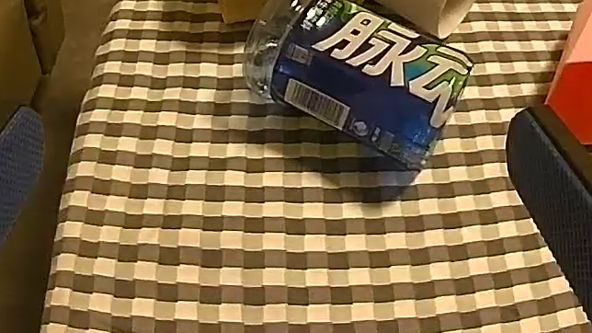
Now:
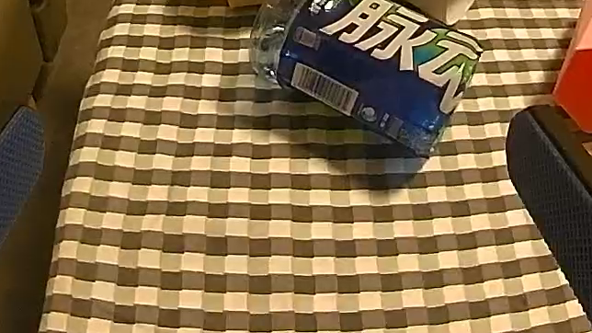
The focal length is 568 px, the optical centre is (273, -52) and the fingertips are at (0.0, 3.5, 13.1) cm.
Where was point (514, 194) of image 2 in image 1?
[508, 203]
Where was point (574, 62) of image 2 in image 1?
[564, 74]
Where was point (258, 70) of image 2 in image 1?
[252, 85]
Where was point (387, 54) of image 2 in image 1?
[378, 70]
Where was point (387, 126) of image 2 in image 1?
[379, 140]
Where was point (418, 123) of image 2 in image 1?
[409, 137]
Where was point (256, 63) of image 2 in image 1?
[250, 79]
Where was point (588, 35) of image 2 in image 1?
[579, 48]
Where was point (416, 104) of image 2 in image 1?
[407, 118]
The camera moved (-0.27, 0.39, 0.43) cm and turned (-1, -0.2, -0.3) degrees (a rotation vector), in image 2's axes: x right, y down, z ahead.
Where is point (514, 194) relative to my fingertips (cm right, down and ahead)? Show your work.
In image 1: (508, 203)
Lens distortion: too large to triangulate
Depth by eye ≈ 25.3 cm
Right of the camera ≈ 12.4 cm
Down from the camera ≈ 12.7 cm
Offset = (right, down, depth) - fingertips = (12.4, 12.7, 25.3) - (0.0, 3.5, 13.1) = (12.4, 9.2, 12.2) cm
Between the fingers? no
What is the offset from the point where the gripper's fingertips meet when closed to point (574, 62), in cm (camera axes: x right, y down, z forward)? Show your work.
In image 1: (564, 74)
Lens distortion: too large to triangulate
Depth by eye ≈ 26.8 cm
Right of the camera ≈ 16.1 cm
Down from the camera ≈ 6.1 cm
Offset = (right, down, depth) - fingertips = (16.1, 6.1, 26.8) - (0.0, 3.5, 13.1) = (16.1, 2.6, 13.7) cm
Between the fingers? no
